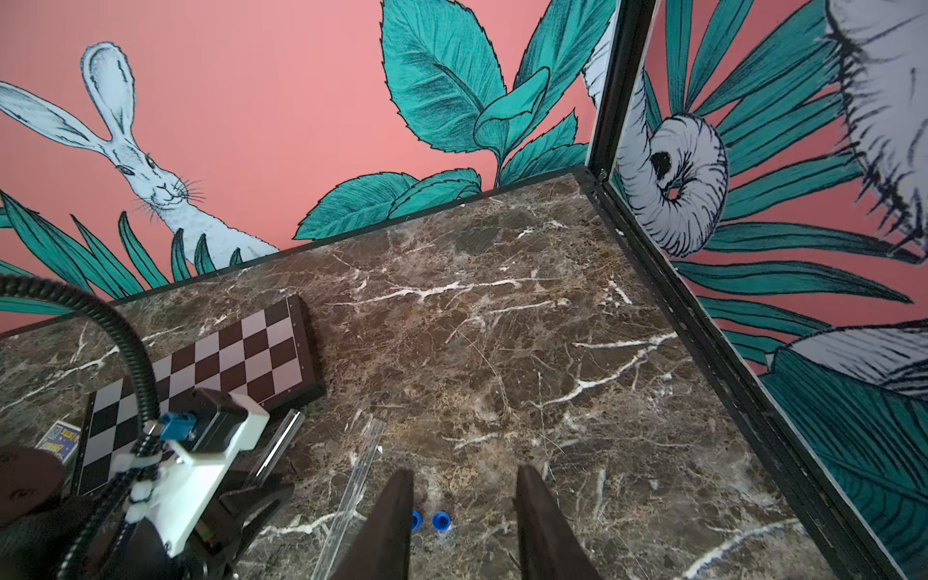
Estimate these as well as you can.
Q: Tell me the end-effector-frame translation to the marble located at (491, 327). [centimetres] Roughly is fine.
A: 4 centimetres right, 13 centimetres down and 30 centimetres forward.
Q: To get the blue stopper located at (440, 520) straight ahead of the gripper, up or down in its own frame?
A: Down.
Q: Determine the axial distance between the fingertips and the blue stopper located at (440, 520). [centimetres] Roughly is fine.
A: 13 centimetres.
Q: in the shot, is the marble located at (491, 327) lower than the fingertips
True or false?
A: False.
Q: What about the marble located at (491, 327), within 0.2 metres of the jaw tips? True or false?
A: False.
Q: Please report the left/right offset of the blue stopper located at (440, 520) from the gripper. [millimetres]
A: 20 millimetres left.
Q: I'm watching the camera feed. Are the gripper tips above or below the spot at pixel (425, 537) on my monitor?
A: Above.
